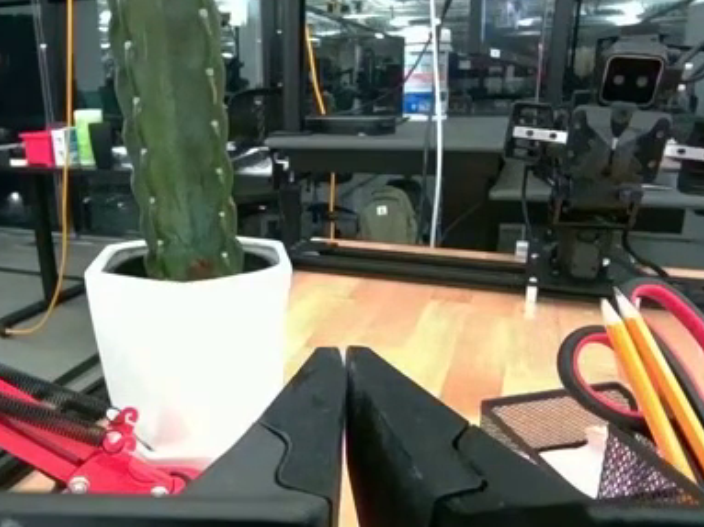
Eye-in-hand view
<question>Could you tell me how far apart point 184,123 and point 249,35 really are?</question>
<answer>332.5 cm</answer>
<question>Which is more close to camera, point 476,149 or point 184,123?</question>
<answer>Point 184,123</answer>
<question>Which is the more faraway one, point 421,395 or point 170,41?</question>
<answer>Point 170,41</answer>
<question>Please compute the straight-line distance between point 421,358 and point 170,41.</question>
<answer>37.1 cm</answer>
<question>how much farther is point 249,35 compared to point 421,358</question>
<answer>281.8 cm</answer>
